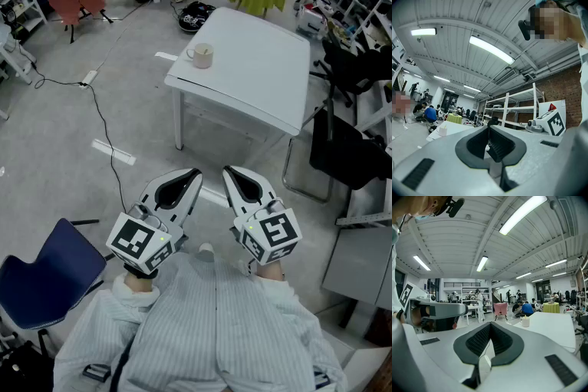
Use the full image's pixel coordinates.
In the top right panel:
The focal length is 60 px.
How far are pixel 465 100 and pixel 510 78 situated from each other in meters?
4.82

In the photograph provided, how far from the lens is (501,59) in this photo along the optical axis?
1.80m

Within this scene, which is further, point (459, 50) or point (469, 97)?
point (469, 97)

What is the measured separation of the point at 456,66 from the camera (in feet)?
7.66

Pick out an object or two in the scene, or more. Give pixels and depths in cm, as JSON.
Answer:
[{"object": "cup", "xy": [442, 129], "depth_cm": 44.0}]

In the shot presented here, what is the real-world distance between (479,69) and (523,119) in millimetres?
2790

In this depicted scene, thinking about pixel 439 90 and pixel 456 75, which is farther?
pixel 439 90

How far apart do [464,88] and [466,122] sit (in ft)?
10.79

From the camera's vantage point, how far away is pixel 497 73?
2.56 metres

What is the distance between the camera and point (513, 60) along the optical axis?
1.34 m

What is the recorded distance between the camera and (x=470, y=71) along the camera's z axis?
2.59 meters

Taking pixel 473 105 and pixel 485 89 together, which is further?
pixel 473 105

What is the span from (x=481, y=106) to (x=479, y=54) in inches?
180.47

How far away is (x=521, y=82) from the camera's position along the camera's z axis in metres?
2.22

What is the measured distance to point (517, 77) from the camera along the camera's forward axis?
1993 millimetres

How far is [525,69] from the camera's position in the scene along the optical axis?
1.93 metres

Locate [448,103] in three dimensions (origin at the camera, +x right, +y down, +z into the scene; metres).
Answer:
(-4.025, 0.512, 4.862)

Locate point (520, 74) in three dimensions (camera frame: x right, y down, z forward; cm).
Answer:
(111.4, -84.5, 187.3)
